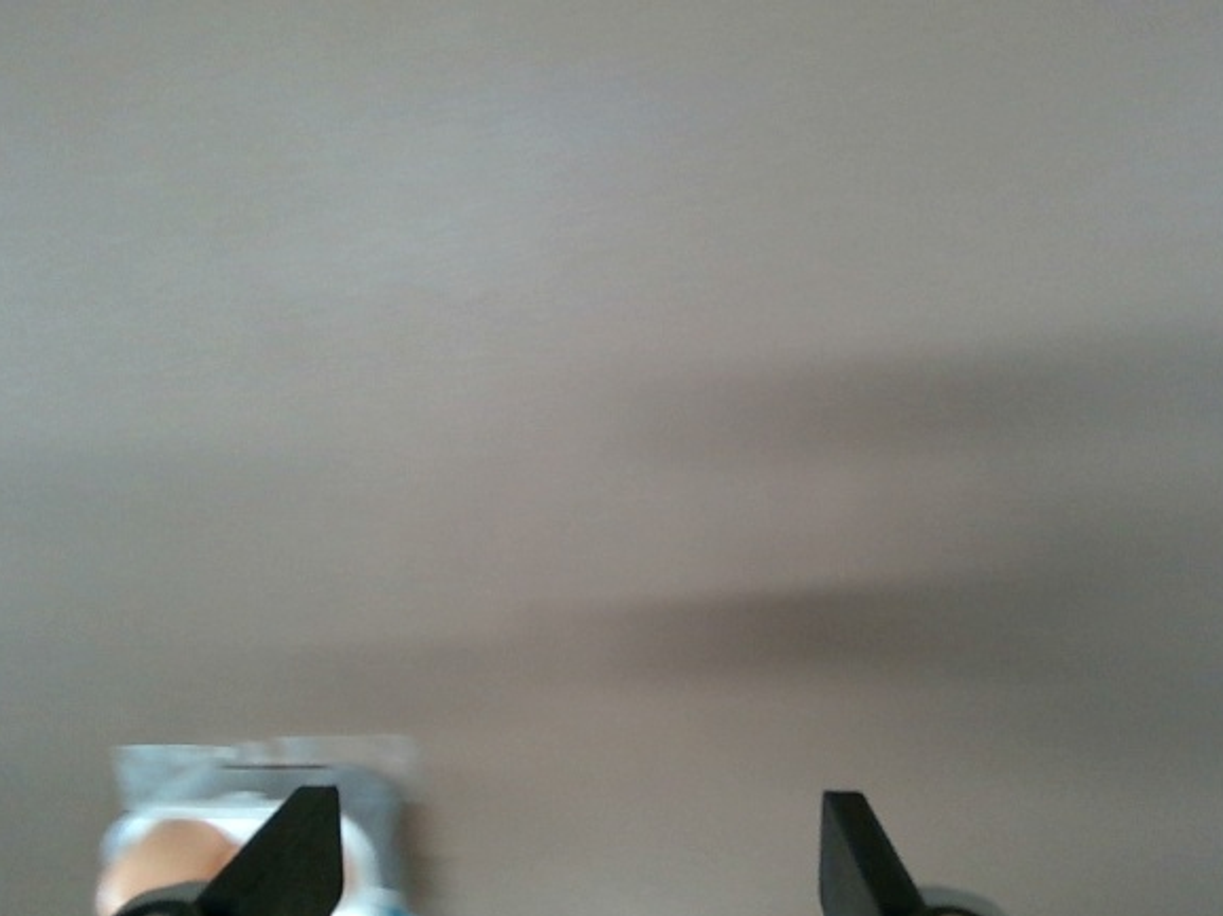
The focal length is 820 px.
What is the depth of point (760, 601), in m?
0.291
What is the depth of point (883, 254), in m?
0.258
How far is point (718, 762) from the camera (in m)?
0.309
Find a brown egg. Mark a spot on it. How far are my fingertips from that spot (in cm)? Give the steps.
Where the fingertips would meet: pixel (588, 809), depth ≈ 16.4 cm
Brown egg: pixel (178, 851), depth ≈ 29.9 cm
Forward = object depth − fingertip depth = 29.9 − 16.4 = 13.5 cm
Right of the fingertips ≈ -16.0 cm
Down from the fingertips ≈ 6.6 cm
Straight-line distance = √(forward² + right² + down²) = √(13.5² + (-16.0)² + 6.6²) = 22.0 cm
